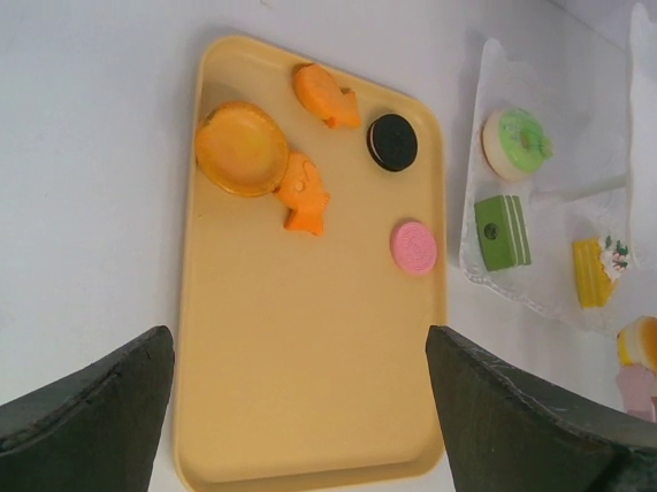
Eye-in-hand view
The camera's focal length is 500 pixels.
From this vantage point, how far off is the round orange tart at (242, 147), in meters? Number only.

0.321

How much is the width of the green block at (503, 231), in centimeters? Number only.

4.1

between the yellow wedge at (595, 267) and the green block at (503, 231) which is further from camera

yellow wedge

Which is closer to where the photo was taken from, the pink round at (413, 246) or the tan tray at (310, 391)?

tan tray

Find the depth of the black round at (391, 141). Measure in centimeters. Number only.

40.4

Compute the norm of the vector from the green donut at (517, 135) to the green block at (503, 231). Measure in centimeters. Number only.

10.0

